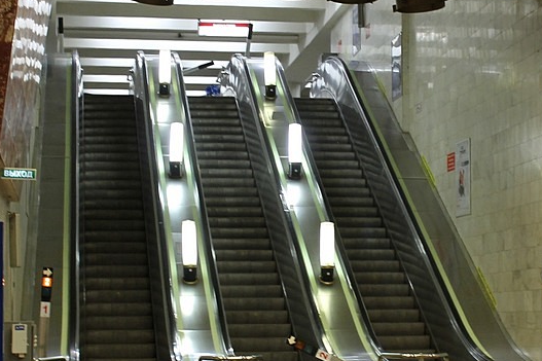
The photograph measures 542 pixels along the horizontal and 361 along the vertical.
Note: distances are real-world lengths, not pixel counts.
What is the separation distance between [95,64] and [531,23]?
20.0 metres

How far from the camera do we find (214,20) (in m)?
26.4

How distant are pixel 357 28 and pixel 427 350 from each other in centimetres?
1031

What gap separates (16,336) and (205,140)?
927 centimetres

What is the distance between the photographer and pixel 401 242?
16319 mm

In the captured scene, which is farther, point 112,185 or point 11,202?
point 112,185

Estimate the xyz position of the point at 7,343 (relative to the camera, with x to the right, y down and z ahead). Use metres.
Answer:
(-2.11, 1.30, 10.45)

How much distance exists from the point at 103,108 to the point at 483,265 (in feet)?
23.7

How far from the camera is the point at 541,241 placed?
13.6 metres

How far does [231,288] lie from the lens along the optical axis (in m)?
15.2

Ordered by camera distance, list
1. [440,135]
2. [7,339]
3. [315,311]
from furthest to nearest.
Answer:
[440,135], [315,311], [7,339]

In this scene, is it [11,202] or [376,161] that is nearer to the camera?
[11,202]

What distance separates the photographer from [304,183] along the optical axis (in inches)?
681

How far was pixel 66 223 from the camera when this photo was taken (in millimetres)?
15764

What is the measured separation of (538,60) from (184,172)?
5578 mm

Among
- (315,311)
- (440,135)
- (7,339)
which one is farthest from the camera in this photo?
(440,135)

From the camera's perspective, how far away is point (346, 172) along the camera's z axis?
1832 centimetres

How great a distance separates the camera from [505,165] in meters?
14.8

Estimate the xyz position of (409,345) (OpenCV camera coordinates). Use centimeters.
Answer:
(157, 186, 1451)

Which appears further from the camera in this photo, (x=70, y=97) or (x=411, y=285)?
(x=70, y=97)

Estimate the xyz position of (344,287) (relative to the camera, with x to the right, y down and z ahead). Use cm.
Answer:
(82, 121, 1451)

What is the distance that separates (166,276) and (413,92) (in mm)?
5943

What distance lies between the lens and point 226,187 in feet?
58.3
